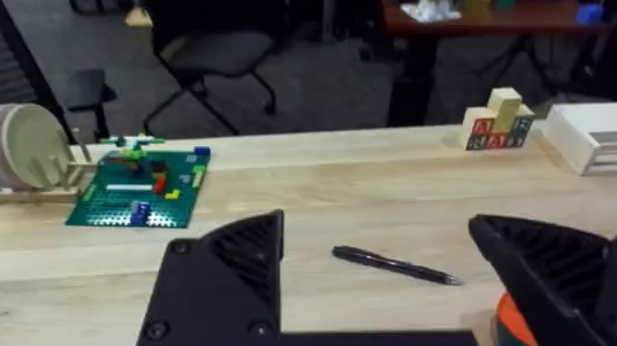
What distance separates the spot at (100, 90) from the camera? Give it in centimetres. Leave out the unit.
113.0
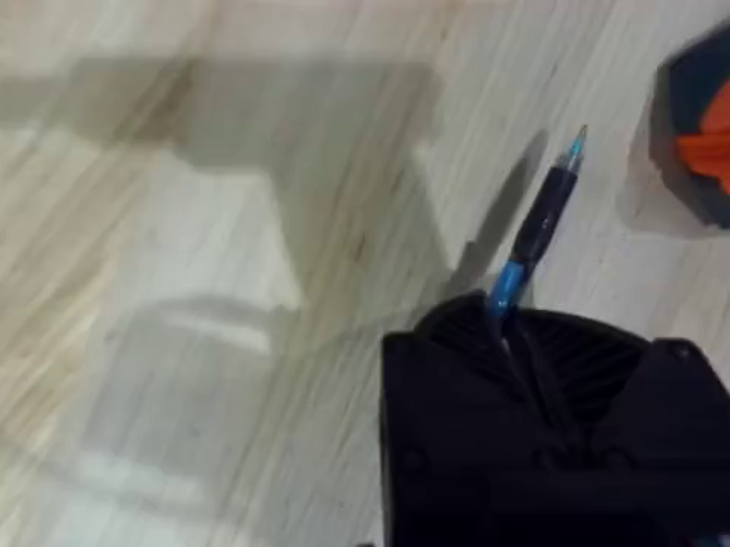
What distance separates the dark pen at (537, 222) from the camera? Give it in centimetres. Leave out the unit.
18.9
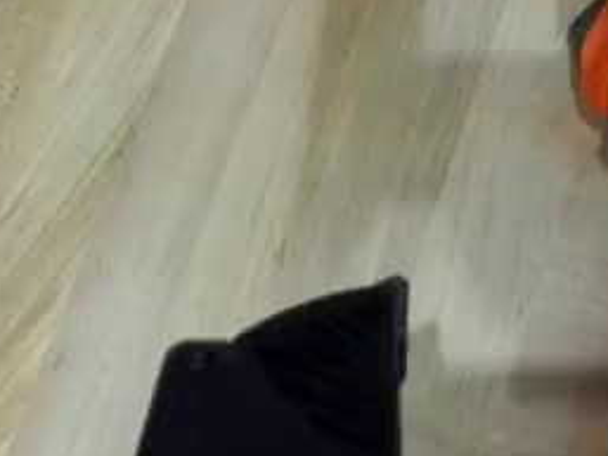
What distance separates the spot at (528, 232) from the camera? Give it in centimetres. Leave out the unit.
32.7
